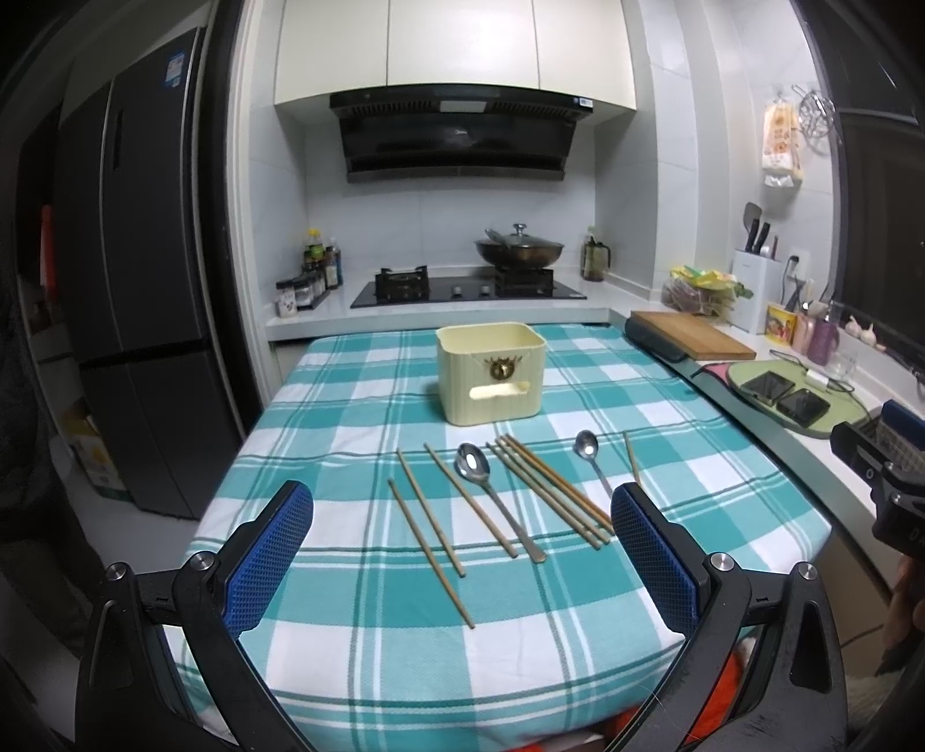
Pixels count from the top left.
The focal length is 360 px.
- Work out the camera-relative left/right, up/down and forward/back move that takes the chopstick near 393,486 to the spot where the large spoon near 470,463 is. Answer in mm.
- right: 97 millimeters / up: 28 millimeters / forward: 17 millimeters
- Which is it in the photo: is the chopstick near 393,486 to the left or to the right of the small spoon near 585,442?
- left
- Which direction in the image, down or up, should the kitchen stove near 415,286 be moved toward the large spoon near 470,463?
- down
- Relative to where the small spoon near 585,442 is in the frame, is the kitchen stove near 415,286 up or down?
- up
